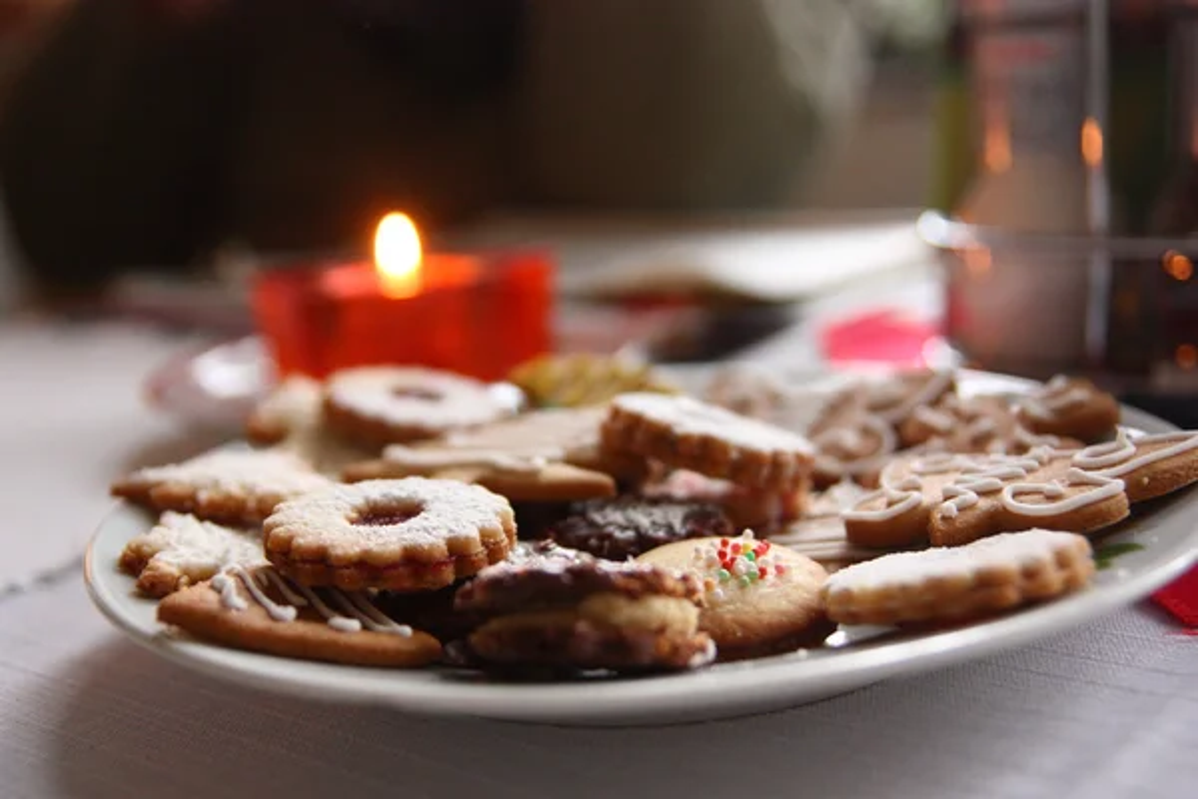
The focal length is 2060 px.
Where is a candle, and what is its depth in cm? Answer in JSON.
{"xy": [406, 310], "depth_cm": 52.6}
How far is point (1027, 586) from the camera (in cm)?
30.6
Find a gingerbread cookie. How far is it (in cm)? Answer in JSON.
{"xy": [516, 460], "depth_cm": 39.0}
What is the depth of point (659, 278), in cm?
62.8
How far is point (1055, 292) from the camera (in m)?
0.476
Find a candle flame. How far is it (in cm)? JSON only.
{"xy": [398, 256], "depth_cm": 52.3}
